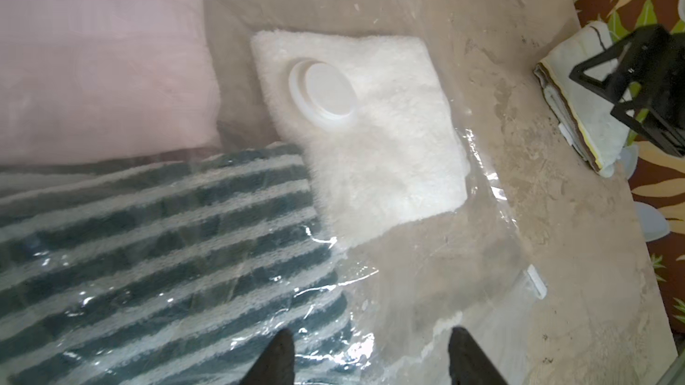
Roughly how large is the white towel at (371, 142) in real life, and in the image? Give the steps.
True size ~ 14.6 cm
Opposite edges: (332, 36), (401, 223)
Size in the image = sqrt((401 - 332)**2 + (223 - 36)**2) = 199 px
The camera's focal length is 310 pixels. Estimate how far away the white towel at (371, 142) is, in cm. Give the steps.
Distance = focal length * true size / size in the image = 310 * 14.6 / 199 = 22.7 cm
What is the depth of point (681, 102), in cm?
27.2
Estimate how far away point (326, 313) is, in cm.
17.6
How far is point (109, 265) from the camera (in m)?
0.132
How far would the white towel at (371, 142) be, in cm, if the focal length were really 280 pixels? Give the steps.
Distance = focal length * true size / size in the image = 280 * 14.6 / 199 = 20.5 cm
